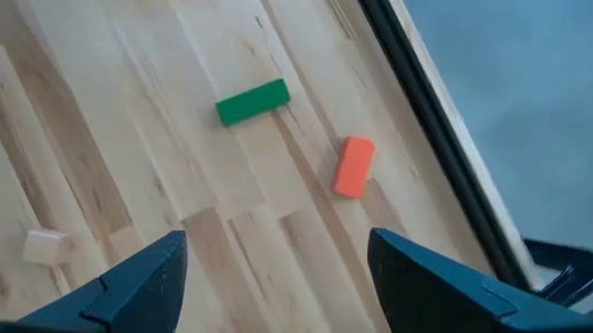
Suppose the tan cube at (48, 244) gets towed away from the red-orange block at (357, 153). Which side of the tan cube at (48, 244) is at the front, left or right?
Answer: left
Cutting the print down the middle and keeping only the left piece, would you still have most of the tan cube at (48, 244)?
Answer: yes
